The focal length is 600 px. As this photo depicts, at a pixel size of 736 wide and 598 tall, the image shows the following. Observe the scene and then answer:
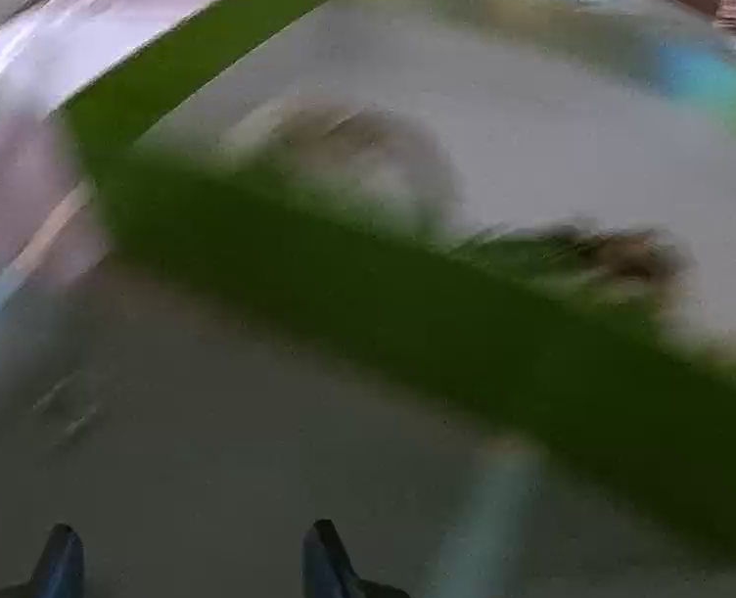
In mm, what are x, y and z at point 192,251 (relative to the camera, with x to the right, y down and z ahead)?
(-59, -17, 200)

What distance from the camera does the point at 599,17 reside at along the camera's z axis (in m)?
0.264

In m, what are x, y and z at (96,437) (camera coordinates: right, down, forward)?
(-0.088, 0.045, 0.178)

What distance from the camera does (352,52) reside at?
0.338m

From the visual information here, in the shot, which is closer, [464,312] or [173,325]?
[464,312]

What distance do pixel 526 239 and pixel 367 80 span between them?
0.478 feet

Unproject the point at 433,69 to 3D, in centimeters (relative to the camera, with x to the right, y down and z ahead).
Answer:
(4.3, -12.9, 32.6)

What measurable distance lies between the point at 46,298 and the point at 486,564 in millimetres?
191

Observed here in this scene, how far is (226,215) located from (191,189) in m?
0.014

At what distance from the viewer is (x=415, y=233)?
0.490ft

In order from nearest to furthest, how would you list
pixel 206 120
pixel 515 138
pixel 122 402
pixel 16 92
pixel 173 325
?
pixel 122 402 → pixel 173 325 → pixel 206 120 → pixel 515 138 → pixel 16 92

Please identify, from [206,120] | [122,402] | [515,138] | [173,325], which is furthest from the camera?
[515,138]

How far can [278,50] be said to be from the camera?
0.985 ft

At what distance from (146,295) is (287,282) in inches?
2.63

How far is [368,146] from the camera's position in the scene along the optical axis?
24.7 cm

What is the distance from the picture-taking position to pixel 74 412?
184mm

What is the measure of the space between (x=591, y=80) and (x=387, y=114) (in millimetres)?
112

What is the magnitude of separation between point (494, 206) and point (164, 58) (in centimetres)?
15.0

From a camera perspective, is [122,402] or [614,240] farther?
[614,240]

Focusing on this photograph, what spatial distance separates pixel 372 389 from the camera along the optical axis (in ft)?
0.650

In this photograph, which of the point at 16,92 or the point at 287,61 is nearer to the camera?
the point at 287,61

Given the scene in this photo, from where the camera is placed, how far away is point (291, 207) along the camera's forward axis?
162 mm

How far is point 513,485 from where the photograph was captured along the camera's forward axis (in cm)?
17.8
